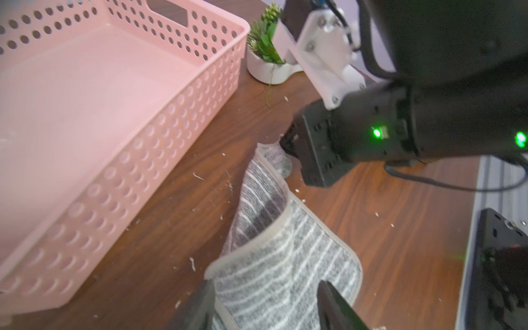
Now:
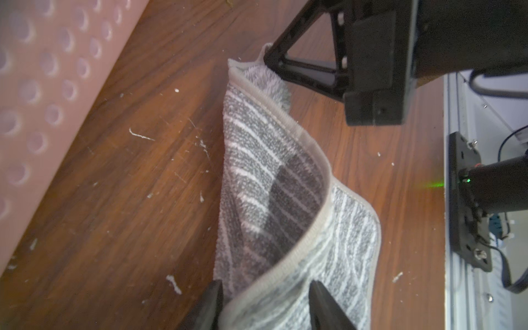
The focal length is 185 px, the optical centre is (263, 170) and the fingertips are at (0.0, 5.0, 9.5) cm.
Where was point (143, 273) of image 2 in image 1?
[179, 251]
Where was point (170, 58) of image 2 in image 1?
[225, 137]
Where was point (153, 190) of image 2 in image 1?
[196, 207]
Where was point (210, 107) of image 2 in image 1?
[240, 166]
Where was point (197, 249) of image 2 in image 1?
[211, 247]
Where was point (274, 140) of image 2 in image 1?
[270, 187]
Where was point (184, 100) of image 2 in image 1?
[226, 160]
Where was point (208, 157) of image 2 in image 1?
[231, 194]
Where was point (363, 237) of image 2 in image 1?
[341, 278]
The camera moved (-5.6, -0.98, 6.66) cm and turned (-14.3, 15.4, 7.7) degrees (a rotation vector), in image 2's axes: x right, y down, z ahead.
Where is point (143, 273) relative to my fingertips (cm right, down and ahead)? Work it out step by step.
Match in image 1: (179, 251)
Lens distortion: small
With the camera's turn undone = (179, 251) rotated by (14.3, -15.4, -7.7) degrees = (131, 223)
Parallax in y = 223 − 273 = -50 px
Pixels from centre = 223 − 170 = 53 px
Depth = (focal length × move down − pixels from centre × move ahead) ÷ parallax = (185 × (-0.98) − 53 × 6.66) ÷ (-50) = (-181.3 − 352.98) ÷ (-50) = -534.28 ÷ (-50) = 10.7 cm
Right of the camera ≈ -7.0 cm
Down from the camera ≈ 5.6 cm
Offset = (right, down, depth) − fingertips = (-7.0, 5.6, 10.7) − (0.0, 5.0, 9.5) = (-7.0, 0.6, 1.2) cm
Between the fingers? no
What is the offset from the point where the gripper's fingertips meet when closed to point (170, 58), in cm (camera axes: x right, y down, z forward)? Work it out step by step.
Match in image 1: (225, 137)
Lens distortion: small, but non-square pixels can throw off triangulation
Estimated depth ≈ 14.4 cm
Right of the camera ≈ -7.2 cm
Down from the camera ≈ -8.2 cm
Offset = (right, down, depth) − fingertips = (-7.2, -8.2, 14.4) − (0.0, 5.0, 9.5) = (-7.2, -13.2, 4.9) cm
Between the fingers? no
